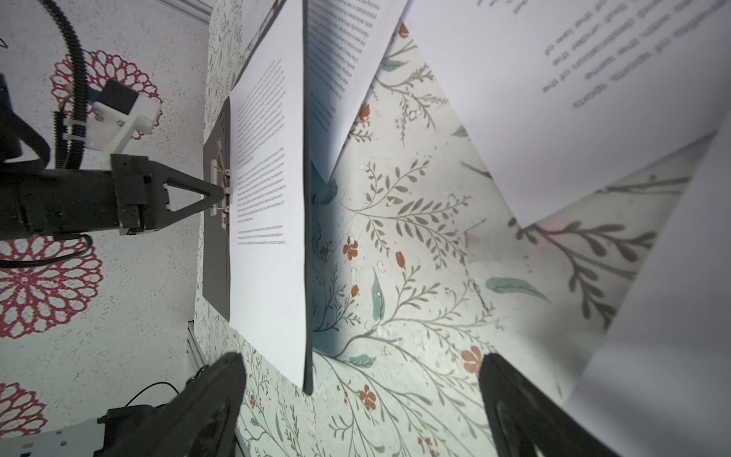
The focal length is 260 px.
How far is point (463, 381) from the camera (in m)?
0.12
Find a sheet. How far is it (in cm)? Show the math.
Position in the image: (267, 96)
Endpoints: (264, 37), (269, 361)
Apparent size = √((269 − 264)² + (361 − 37)²) = 324 px
Actual size ≈ 30.2 cm
Depth = focal length × actual size / apparent size = 260 × 30.2 / 324 = 24.2 cm
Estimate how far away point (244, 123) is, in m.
0.31
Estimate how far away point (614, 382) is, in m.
0.09
